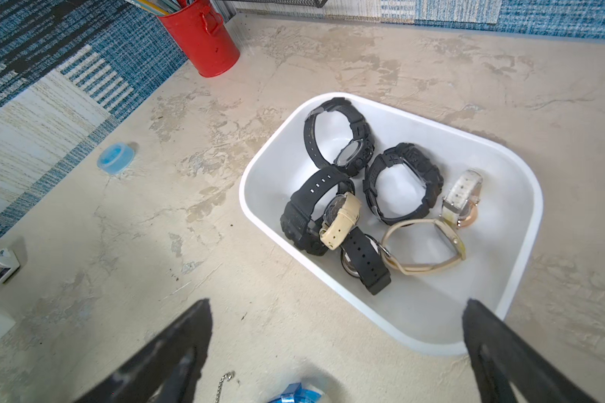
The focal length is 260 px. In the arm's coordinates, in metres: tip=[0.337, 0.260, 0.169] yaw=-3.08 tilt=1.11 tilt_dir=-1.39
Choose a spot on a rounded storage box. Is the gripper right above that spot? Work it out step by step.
Rounded storage box: at (505, 192)
Going straight down, the gripper lands at: (381, 351)
Offset right in the picture ≈ 0.123 m
Offset up in the picture ≈ 0.107 m
Picture right, in the arm's axes = (cos(yaw), sin(yaw)) = (cos(-3.08), sin(-3.08)) = (-0.998, -0.062)
Picture up, in the arm's axes = (-sin(yaw), cos(yaw)) = (0.062, -0.998)
Move = offset right × picture right + offset up × picture up = 0.123 × (-0.998, -0.062) + 0.107 × (0.062, -0.998) = (-0.116, -0.114) m
New position = tip + move = (0.337, 0.260) + (-0.116, -0.114) = (0.221, 0.146) m
Distance to move = √((-0.116)² + (-0.114)²) = 0.163 m
Lined up (within 0.02 m)? 0.163 ≥ 0.02, so no
